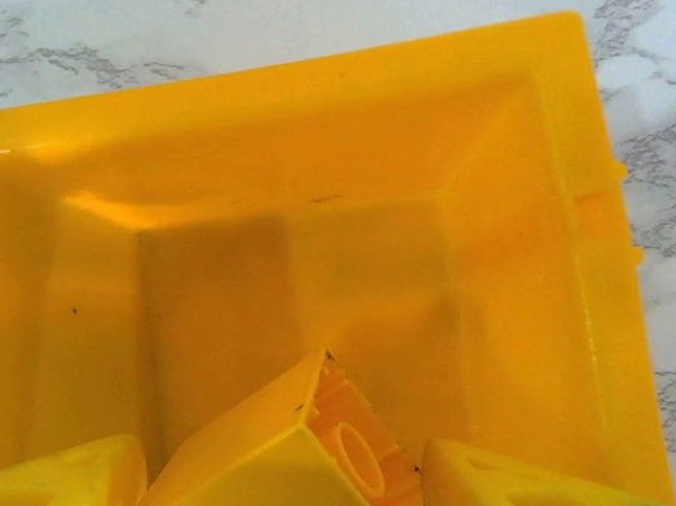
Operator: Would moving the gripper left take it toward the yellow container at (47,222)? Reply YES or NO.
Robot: YES
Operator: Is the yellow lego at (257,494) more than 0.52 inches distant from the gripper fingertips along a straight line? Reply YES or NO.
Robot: YES
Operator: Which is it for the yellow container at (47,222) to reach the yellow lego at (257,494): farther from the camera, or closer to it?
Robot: closer
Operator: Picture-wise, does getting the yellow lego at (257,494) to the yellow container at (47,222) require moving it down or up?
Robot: up
